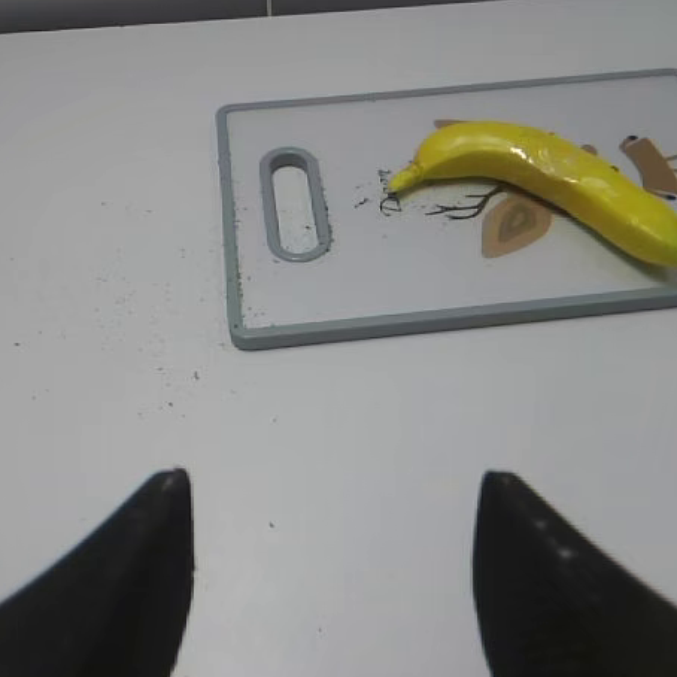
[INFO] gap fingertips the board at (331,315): 30.8 centimeters
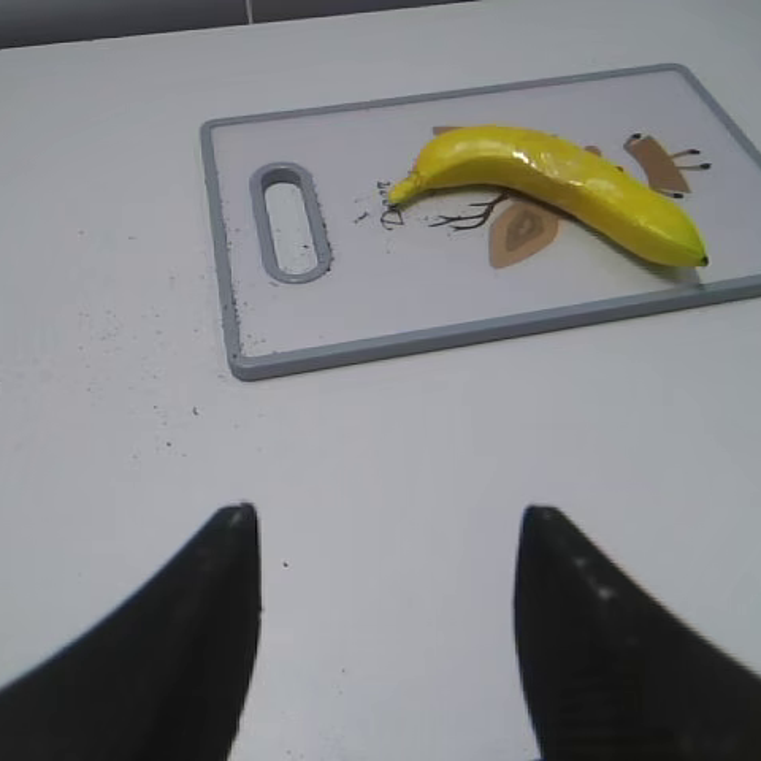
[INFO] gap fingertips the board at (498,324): 31.8 centimeters
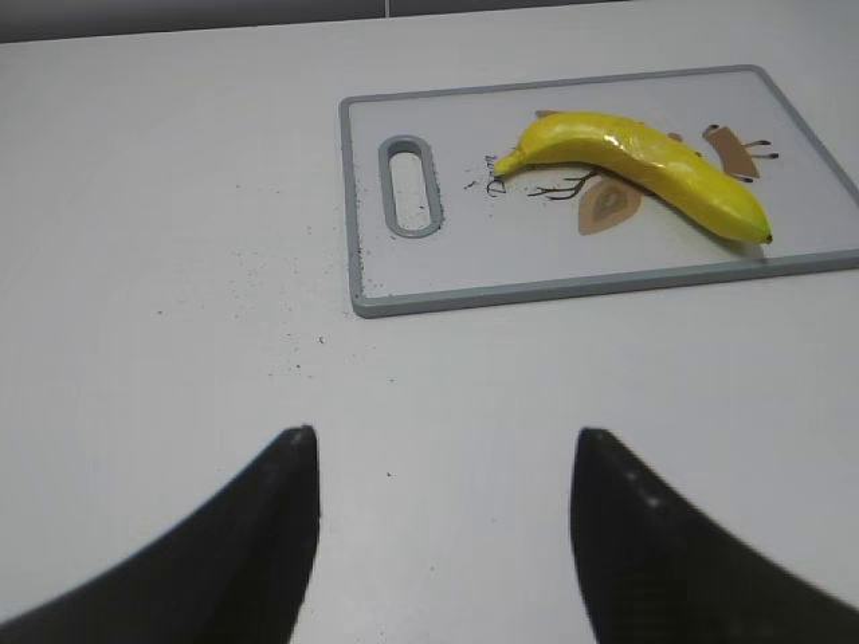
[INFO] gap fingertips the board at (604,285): 32.1 centimeters
